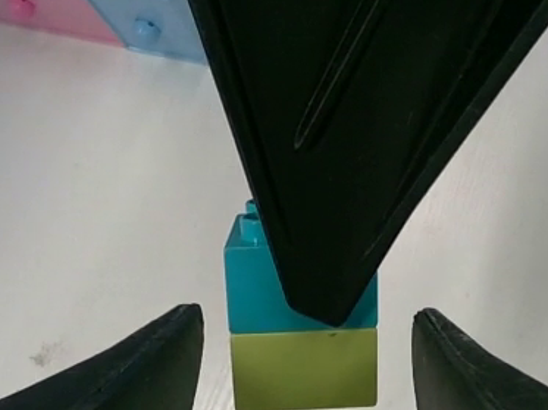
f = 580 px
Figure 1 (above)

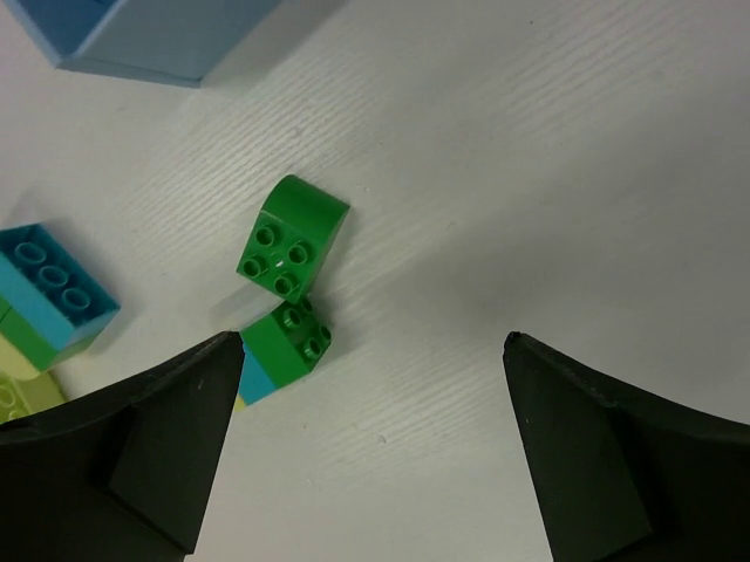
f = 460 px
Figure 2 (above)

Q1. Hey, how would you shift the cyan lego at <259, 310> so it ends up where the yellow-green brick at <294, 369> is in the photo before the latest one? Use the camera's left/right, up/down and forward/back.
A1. 0.7 centimetres to the right / 1.3 centimetres down / 0.4 centimetres forward

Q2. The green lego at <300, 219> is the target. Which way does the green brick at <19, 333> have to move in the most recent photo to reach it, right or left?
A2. right

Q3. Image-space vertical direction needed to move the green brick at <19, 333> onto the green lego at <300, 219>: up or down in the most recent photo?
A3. up

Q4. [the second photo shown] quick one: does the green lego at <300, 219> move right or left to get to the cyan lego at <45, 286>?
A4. left

